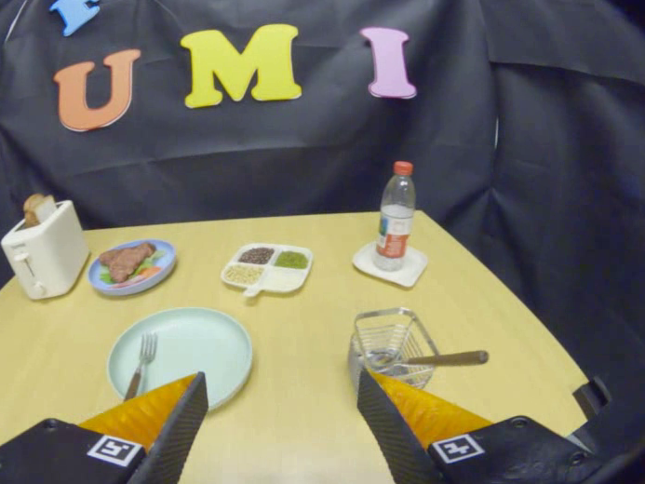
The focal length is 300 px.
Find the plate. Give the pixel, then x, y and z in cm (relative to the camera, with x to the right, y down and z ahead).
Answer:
(194, 340), at (-18.2, 16.3, 38.2)

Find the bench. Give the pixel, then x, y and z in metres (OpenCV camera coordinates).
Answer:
[292, 447], at (-0.023, 0.245, 0.240)

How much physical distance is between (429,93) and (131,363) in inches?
45.08

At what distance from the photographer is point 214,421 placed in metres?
0.26

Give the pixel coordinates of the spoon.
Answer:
[431,359]

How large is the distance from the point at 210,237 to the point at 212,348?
15.85 inches

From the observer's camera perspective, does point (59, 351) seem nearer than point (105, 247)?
Yes

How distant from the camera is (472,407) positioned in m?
0.28

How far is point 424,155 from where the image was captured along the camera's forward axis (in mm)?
961

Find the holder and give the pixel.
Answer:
(391,342)

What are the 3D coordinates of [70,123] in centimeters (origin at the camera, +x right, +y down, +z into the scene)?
(-80.6, -46.3, 63.4)

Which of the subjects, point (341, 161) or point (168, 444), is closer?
point (168, 444)

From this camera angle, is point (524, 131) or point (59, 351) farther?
point (524, 131)

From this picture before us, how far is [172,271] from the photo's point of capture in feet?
1.86

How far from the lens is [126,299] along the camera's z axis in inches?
18.39

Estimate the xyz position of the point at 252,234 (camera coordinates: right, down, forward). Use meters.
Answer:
(-0.170, -0.023, 0.724)

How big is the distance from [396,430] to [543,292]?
100.7 centimetres

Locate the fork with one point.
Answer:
(144, 360)

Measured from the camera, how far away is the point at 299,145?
2.889 feet

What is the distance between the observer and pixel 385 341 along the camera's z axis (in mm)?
366

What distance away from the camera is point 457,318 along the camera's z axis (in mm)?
436

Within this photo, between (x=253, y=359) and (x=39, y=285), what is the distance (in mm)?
480
